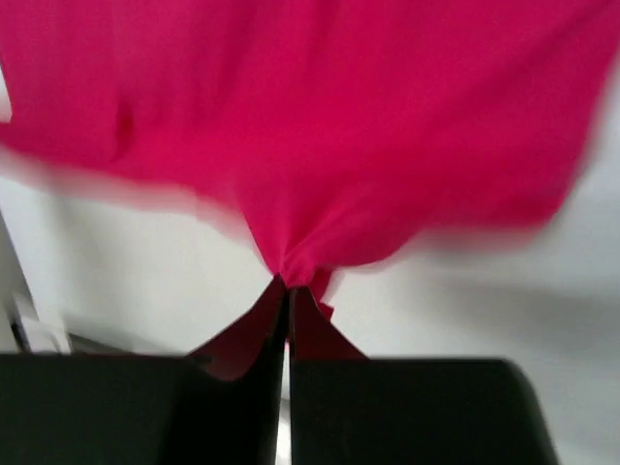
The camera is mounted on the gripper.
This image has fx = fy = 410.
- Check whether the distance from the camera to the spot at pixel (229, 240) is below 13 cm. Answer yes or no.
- no
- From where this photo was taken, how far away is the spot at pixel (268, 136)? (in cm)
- 25.7 cm
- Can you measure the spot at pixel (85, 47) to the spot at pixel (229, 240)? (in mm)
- 191 mm
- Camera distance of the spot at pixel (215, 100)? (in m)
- 0.271 m
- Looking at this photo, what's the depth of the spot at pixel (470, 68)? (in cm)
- 18.1 cm
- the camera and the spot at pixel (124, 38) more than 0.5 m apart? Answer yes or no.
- no
